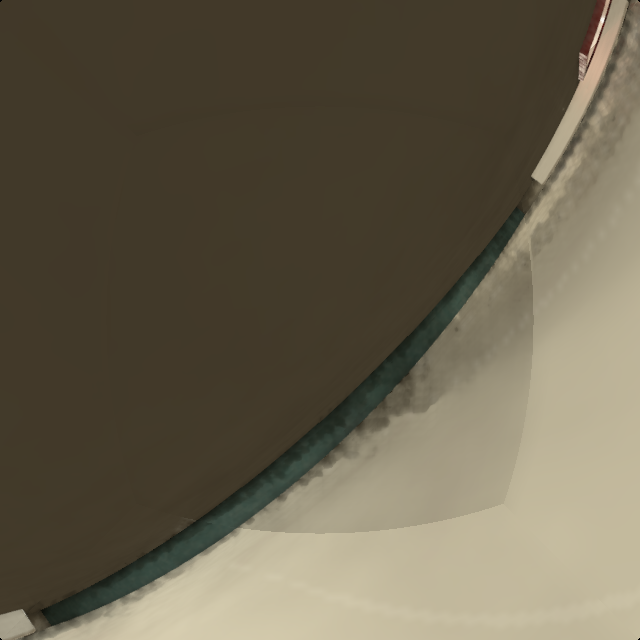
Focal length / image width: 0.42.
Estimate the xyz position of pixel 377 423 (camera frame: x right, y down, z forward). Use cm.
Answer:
(16.5, 29.8, 73.2)

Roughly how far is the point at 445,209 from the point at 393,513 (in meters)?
0.296

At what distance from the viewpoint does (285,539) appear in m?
0.300

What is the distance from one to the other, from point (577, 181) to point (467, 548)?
762mm

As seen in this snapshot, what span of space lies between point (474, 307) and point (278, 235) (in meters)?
1.010

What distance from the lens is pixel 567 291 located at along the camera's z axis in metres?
0.174

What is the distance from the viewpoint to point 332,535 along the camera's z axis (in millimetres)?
204

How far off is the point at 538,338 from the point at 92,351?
0.288 meters

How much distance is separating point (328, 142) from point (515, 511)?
161 mm

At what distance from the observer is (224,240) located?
0.087 meters

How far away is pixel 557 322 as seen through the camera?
0.528 ft

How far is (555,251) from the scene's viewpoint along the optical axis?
29.1cm

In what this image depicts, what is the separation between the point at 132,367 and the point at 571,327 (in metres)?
0.256

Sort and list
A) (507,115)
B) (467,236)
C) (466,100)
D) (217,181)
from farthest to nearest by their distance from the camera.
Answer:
(467,236)
(507,115)
(466,100)
(217,181)

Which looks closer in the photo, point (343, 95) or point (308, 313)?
point (343, 95)

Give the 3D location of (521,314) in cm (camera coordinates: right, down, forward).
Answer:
(25.4, -0.7, 27.8)

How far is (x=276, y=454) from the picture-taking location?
96.6cm

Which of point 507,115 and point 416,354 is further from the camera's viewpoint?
point 416,354

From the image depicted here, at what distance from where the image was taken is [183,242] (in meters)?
0.075

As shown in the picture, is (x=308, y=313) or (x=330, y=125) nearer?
(x=330, y=125)

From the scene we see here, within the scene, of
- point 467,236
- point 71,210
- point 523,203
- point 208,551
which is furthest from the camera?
point 523,203

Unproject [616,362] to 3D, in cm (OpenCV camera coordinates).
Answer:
(13.3, 1.9, 6.8)

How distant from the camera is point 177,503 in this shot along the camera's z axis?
0.358 metres
